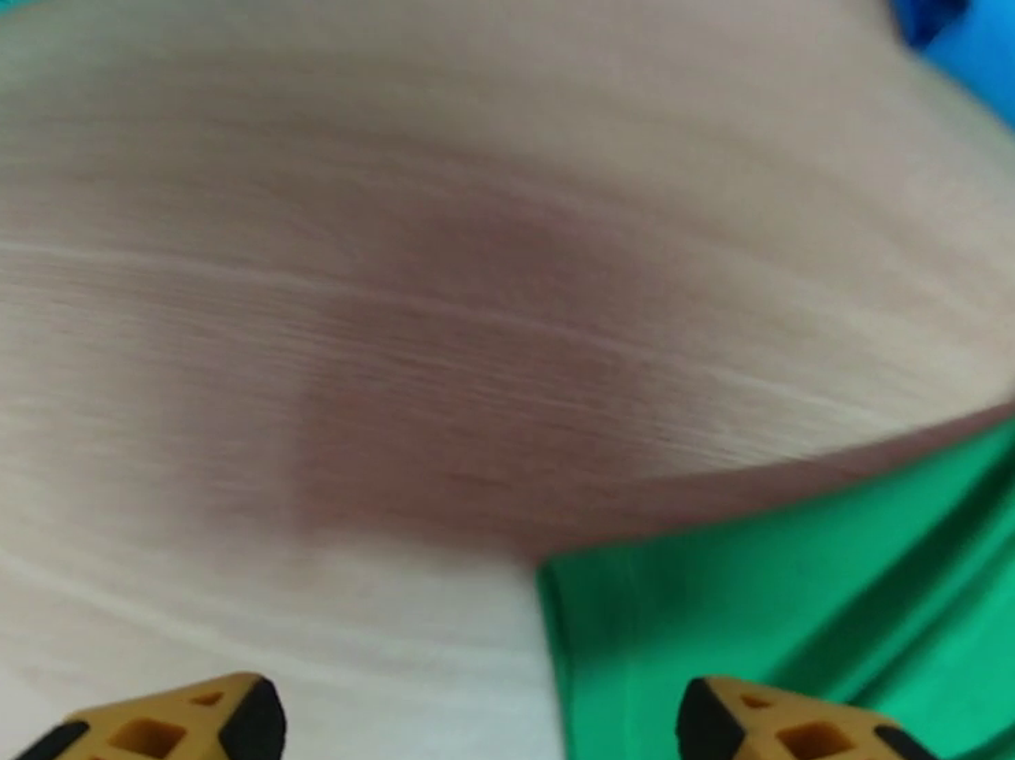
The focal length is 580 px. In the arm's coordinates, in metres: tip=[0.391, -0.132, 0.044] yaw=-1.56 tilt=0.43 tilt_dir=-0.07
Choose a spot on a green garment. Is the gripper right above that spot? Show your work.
Green garment: pixel (797, 604)
Where the gripper would land: (477, 630)
Error right in the picture: about 0.084 m
Error up in the picture: about 0.001 m
Picture right, in the arm's axes = (cos(yaw), sin(yaw)) = (cos(-1.56), sin(-1.56)) = (0.011, -1.000)
Picture up, in the arm's axes = (-sin(yaw), cos(yaw)) = (1.000, 0.011)
Move = error right * picture right + error up * picture up = 0.084 * (0.011, -1.000) + 0.001 * (1.000, 0.011) = (0.002, -0.084) m
New position = tip + move = (0.391, -0.132) + (0.002, -0.084) = (0.393, -0.216) m
Distance to move = sqrt(0.002^2 + (-0.084)^2) = 0.084 m
Lined up (within 0.02 m)? 0.084 >= 0.02, so no
